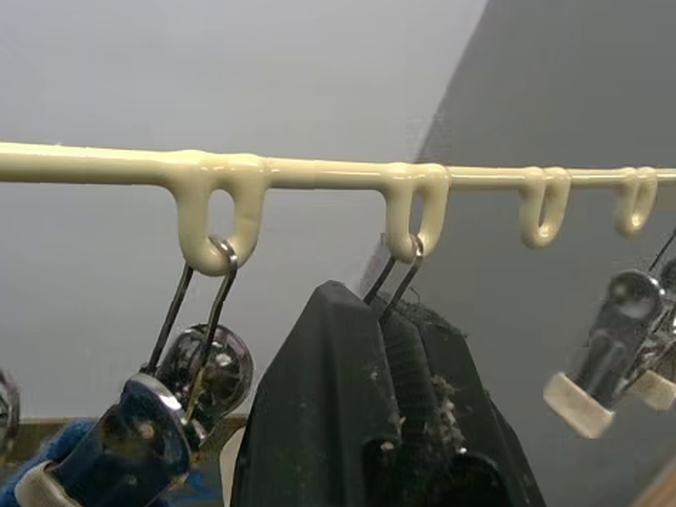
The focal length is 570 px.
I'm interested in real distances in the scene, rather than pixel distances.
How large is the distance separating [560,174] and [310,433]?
97mm

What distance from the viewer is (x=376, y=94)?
92.6 cm

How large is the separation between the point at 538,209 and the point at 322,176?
59 millimetres

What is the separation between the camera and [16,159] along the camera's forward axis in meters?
0.079

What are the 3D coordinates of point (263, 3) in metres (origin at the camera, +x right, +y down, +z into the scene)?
(-0.104, -0.349, 0.791)

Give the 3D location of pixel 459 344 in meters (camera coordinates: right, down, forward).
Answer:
(0.017, 0.013, 0.081)

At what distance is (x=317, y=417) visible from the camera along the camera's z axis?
0.064 metres

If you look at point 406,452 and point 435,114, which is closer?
point 406,452

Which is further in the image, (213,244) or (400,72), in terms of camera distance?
(400,72)

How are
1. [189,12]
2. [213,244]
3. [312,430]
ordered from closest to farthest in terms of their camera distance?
1. [312,430]
2. [213,244]
3. [189,12]

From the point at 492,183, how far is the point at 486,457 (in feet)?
0.232

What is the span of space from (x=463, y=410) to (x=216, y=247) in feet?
0.154

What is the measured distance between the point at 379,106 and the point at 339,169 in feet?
2.854

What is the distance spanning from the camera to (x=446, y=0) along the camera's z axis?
91.6 cm

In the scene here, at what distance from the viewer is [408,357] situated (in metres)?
0.078

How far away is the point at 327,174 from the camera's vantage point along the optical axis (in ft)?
0.327

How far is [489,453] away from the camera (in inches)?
2.56

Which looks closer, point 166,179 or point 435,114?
point 166,179

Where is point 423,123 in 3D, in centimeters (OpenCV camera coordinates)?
(14.7, -22.5, 98.9)

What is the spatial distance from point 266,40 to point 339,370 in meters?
0.817

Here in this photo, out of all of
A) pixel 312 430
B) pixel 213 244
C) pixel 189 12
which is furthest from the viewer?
pixel 189 12

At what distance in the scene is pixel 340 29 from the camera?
33.70 inches

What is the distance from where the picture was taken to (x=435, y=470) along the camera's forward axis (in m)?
0.064
